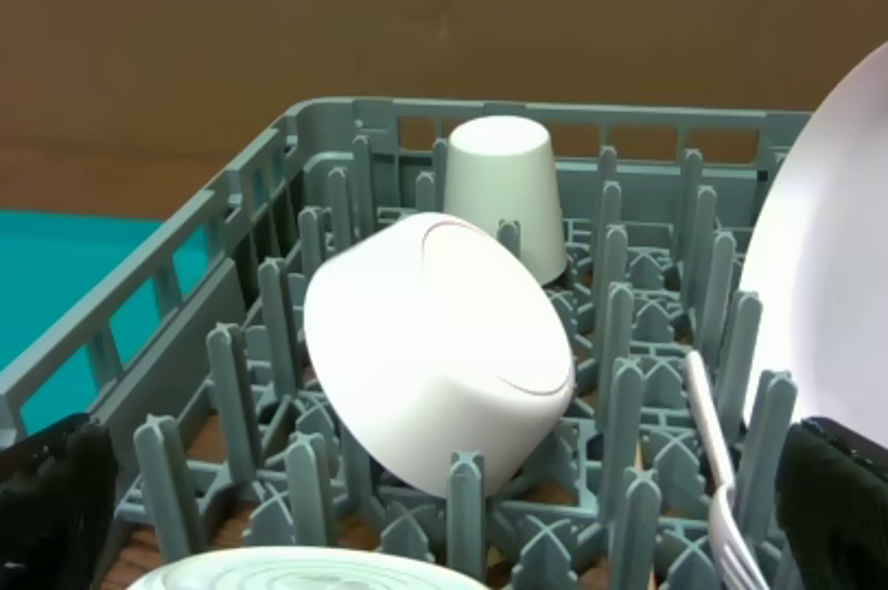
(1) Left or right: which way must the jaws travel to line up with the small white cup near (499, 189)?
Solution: right
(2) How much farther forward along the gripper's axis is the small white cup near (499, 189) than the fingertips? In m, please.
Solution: ~0.284 meters
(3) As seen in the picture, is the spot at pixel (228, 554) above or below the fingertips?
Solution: below
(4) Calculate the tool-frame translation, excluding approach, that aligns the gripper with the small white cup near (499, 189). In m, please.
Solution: 0.027 meters right and 0.088 meters down
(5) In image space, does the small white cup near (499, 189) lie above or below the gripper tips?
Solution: above
